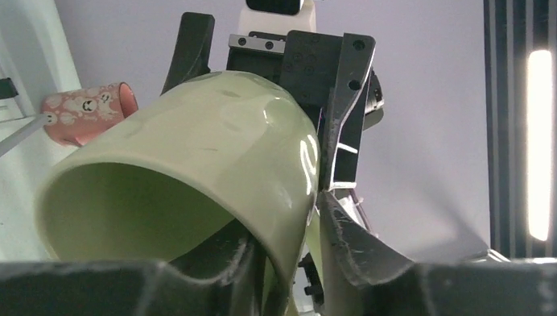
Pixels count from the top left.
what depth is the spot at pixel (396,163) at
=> approx. 0.877 meters
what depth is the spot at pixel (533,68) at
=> approx. 2.189 meters
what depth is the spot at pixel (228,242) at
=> approx. 0.089 meters
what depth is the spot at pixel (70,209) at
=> approx. 0.123 meters
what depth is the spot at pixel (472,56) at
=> approx. 0.837 meters
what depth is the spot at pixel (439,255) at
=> approx. 0.970 meters
